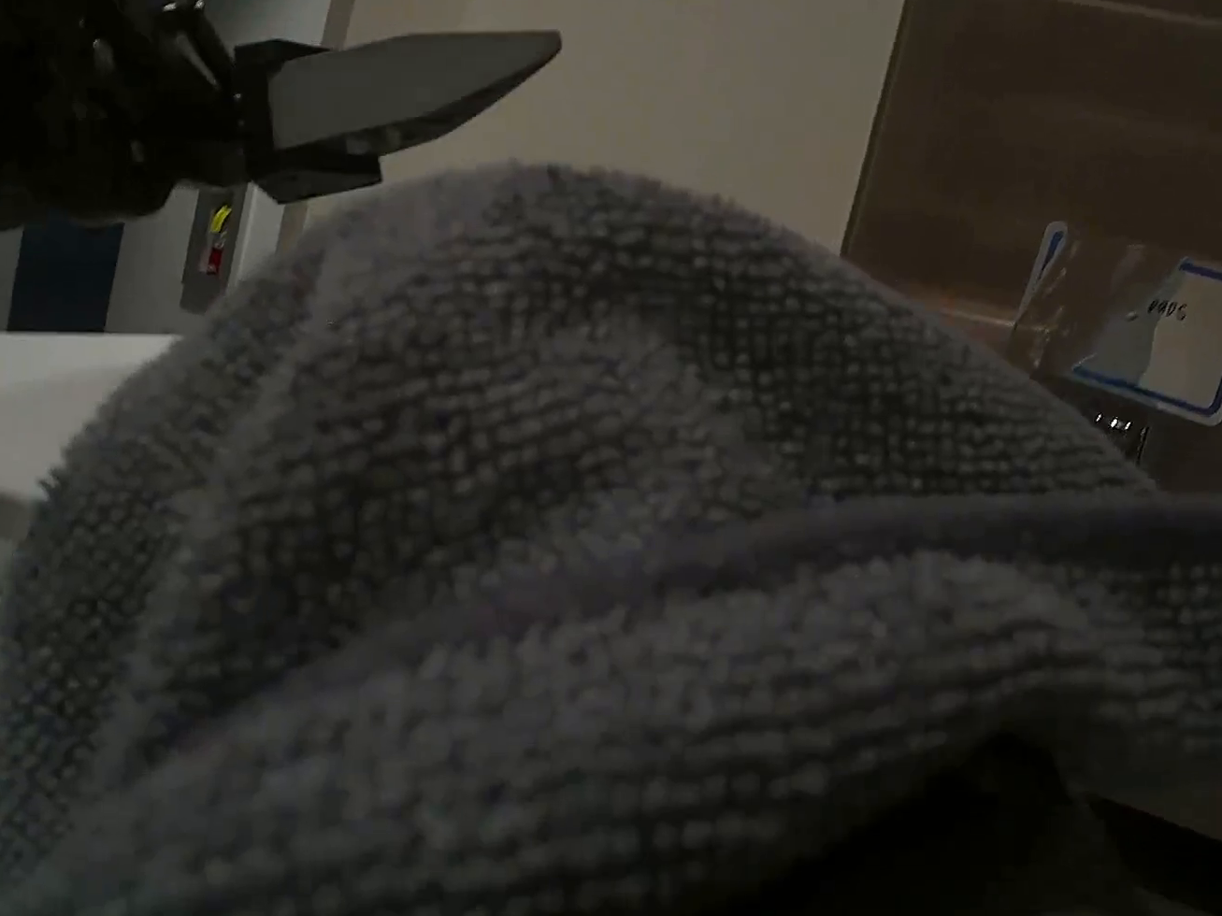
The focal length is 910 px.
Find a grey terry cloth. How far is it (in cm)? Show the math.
Pixel: (556, 550)
Opposite edges: (428, 181), (671, 915)
Size in the image = sqrt((671 - 428)^2 + (915 - 181)^2) = 773 px
Real size ≈ 5.9 cm
Distance = focal length * real size / size in the image = 910 * 5.9 / 773 = 6.9 cm
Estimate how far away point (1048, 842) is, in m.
0.062
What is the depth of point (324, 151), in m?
0.240
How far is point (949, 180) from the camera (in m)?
0.378
